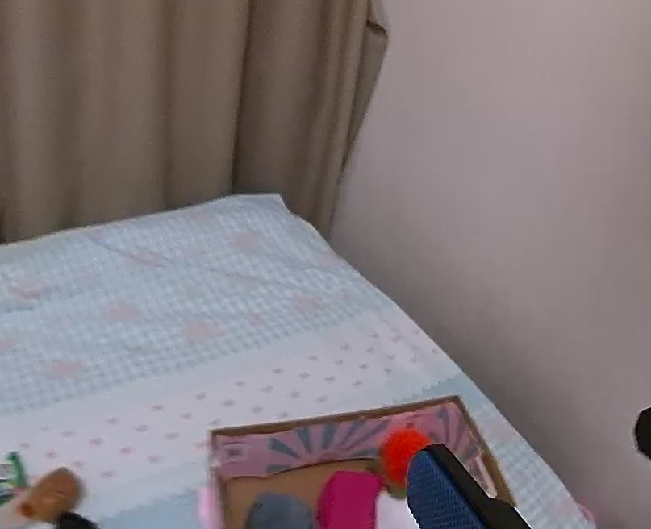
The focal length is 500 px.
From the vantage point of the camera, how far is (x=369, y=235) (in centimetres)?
112.6

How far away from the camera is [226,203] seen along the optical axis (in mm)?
1027

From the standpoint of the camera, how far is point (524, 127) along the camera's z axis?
28.88 inches

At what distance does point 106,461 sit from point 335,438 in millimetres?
289

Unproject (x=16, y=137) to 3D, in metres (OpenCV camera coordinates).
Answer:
(-0.537, -0.246, 0.750)

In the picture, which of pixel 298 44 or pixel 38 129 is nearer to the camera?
pixel 38 129

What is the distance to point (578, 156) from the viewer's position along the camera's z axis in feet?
2.172

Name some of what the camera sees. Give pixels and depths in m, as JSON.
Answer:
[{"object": "bed", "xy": [121, 359], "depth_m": 0.691}]

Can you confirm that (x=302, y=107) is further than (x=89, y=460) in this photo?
Yes

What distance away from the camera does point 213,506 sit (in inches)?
19.69

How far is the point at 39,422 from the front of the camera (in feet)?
1.851

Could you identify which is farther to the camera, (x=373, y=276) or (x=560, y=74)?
(x=373, y=276)

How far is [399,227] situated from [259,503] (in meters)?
0.686

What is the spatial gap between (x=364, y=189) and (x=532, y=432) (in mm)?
618

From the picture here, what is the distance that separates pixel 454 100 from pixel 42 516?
88.6cm

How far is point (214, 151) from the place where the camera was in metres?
1.004

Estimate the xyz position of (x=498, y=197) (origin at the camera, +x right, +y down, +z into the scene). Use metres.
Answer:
(0.299, -0.117, 0.815)

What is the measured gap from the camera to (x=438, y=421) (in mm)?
590
